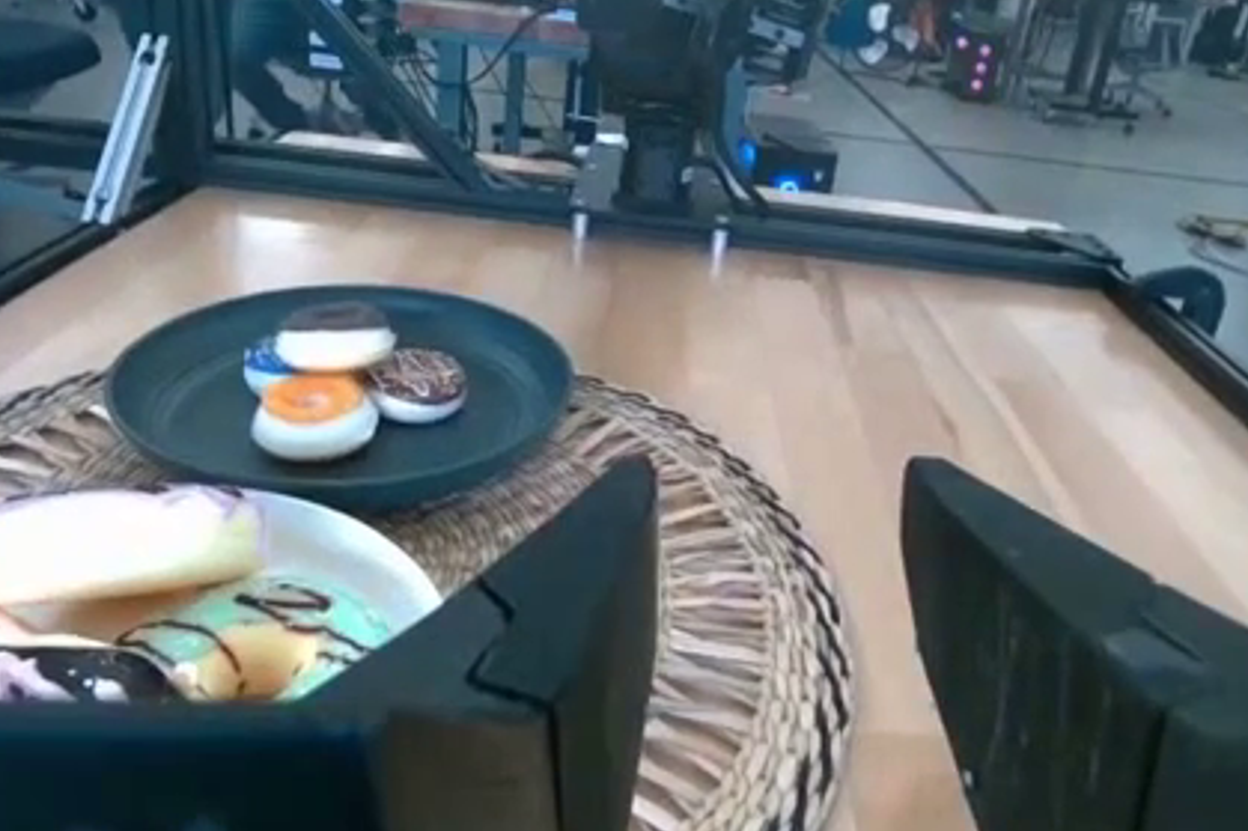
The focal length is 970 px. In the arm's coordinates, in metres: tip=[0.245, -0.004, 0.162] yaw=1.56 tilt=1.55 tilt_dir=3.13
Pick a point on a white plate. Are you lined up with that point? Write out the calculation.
White plate: pixel (326, 546)
Where the gripper would land if it went straight down: below the image
Gap right in the image ≈ -0.107 m
Gap up in the image ≈ 0.185 m
Image right, in the arm's axes = (cos(yaw), sin(yaw)) = (cos(1.56), sin(1.56)) = (0.011, 1.000)
Image up, in the arm's axes = (-sin(yaw), cos(yaw)) = (-1.000, 0.011)
Move = gap right * image right + gap up * image up = -0.107 * (0.011, 1.000) + 0.185 * (-1.000, 0.011) = (-0.186, -0.105) m
New position = tip + move = (0.245, -0.004) + (-0.186, -0.105) = (0.059, -0.109) m
Length of the move = sqrt((-0.186)^2 + (-0.105)^2) = 0.214 m
Lined up (within 0.02 m)? 0.214 >= 0.02, so no
